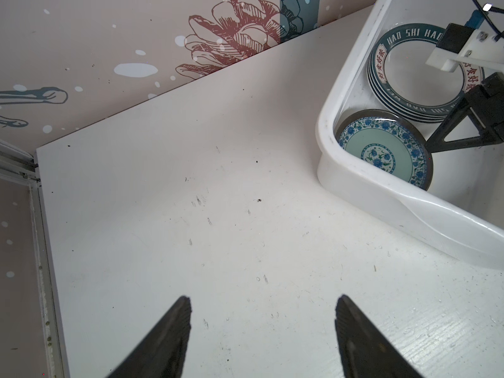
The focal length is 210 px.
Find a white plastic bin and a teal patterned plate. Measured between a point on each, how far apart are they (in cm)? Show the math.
White plastic bin: at (498, 187), depth ≈ 33.0 cm
Teal patterned plate: at (374, 134), depth ≈ 34.6 cm
Difference across the image ≈ 20.0 cm
Depth difference = 34.6 − 33.0 = 1.6 cm
Total distance = √(difference across the image² + depth difference²) = √(20.0² + 1.6²) = 20.1 cm
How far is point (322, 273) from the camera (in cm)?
30.8
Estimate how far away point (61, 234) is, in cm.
33.9
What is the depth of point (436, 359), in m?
0.275
